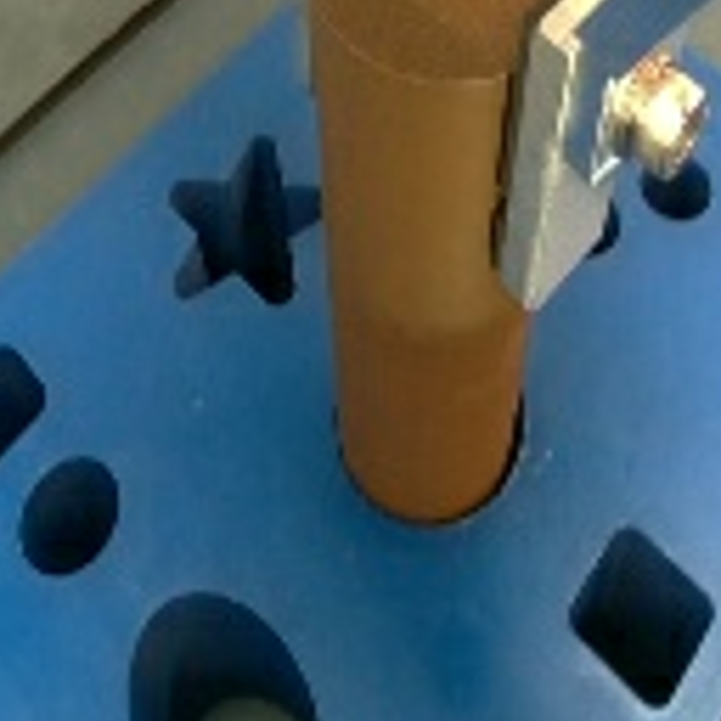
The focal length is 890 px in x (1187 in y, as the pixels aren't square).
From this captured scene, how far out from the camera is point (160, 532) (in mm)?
197

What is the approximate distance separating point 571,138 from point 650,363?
10.0 cm

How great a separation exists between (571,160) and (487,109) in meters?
0.014

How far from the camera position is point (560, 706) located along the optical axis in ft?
0.565

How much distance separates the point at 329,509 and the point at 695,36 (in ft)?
0.716

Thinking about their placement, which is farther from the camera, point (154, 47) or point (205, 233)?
point (154, 47)

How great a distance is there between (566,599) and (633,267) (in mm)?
69

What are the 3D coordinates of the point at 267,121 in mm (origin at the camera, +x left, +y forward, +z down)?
(26, 250, -51)

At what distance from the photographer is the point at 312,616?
0.607ft

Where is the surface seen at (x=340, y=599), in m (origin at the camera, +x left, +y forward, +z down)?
(0.004, 0.186, 0.037)

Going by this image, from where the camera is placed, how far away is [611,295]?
214 mm

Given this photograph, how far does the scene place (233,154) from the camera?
0.805 feet

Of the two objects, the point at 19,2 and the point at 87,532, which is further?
the point at 19,2

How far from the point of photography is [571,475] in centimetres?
19.4

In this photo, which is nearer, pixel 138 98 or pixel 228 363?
pixel 228 363

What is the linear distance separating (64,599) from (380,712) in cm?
7.1

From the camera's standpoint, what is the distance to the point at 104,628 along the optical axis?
0.617 ft

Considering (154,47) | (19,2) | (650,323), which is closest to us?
(650,323)

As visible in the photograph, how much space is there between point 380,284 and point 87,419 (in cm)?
9.4

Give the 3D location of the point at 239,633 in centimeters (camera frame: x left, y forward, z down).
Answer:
(2.7, 20.1, 4.6)

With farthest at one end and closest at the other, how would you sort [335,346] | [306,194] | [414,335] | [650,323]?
1. [306,194]
2. [650,323]
3. [335,346]
4. [414,335]

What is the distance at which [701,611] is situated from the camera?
7.20 inches

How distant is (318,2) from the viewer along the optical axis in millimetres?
129
